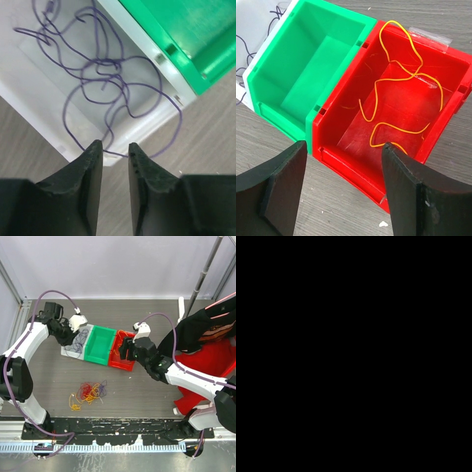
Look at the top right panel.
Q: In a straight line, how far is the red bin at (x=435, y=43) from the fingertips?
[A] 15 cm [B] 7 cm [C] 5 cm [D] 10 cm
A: [A]
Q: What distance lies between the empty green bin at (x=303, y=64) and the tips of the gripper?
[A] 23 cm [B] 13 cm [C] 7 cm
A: [A]
